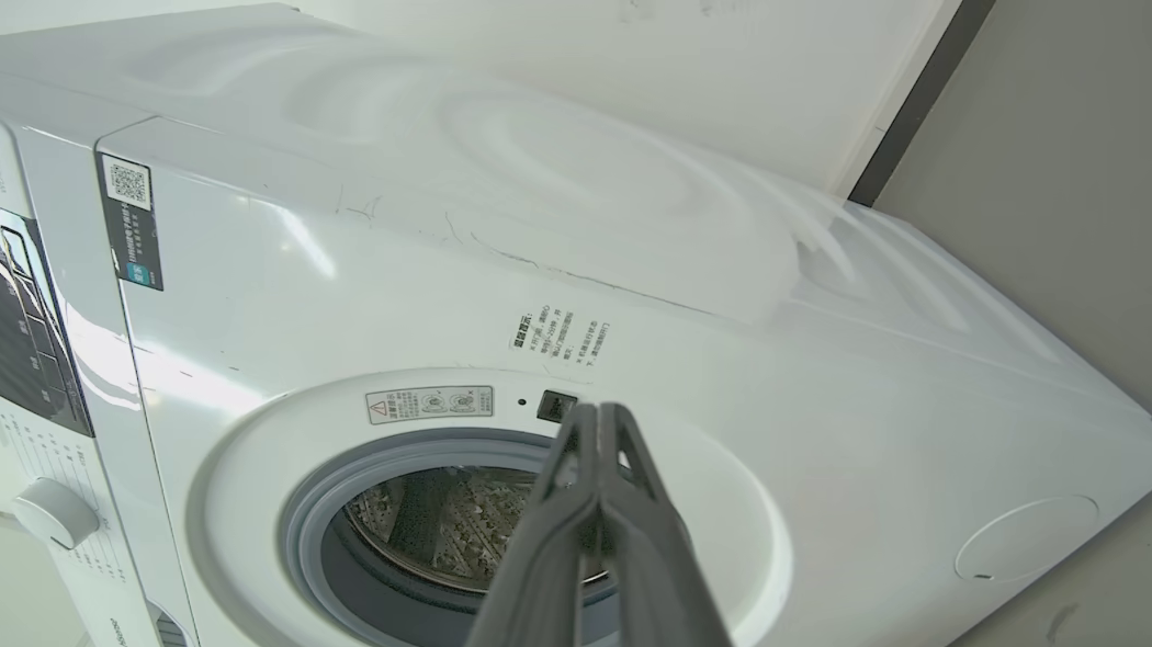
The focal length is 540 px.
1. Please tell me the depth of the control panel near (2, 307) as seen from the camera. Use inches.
The camera is separated from the control panel near (2, 307) by 11 in.
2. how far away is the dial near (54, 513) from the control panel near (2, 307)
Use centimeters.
A straight line from the control panel near (2, 307) to the dial near (54, 513) would be 17 cm long.
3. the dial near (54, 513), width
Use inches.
The breadth of the dial near (54, 513) is about 2 in.
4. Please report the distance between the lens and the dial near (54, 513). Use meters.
The dial near (54, 513) is at a depth of 0.37 m.
